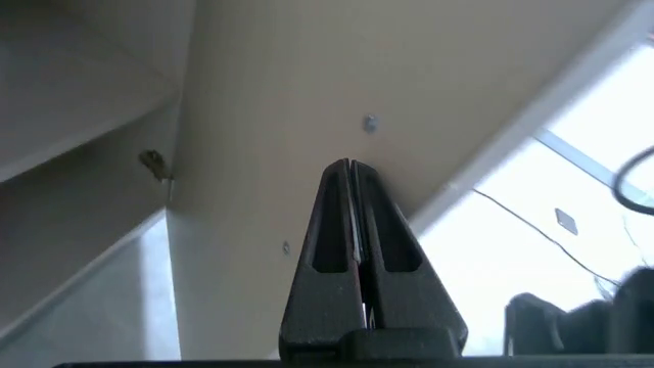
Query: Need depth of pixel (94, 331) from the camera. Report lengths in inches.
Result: 22.7 inches or so.
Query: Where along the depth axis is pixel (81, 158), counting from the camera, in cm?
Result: 63.1 centimeters from the camera.
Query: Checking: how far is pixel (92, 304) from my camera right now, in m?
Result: Depth: 0.599 meters.
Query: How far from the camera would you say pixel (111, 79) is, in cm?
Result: I'd say 43.1 centimeters.
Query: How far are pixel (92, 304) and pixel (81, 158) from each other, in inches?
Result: ~10.7 inches
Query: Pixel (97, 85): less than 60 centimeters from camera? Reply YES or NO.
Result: YES.
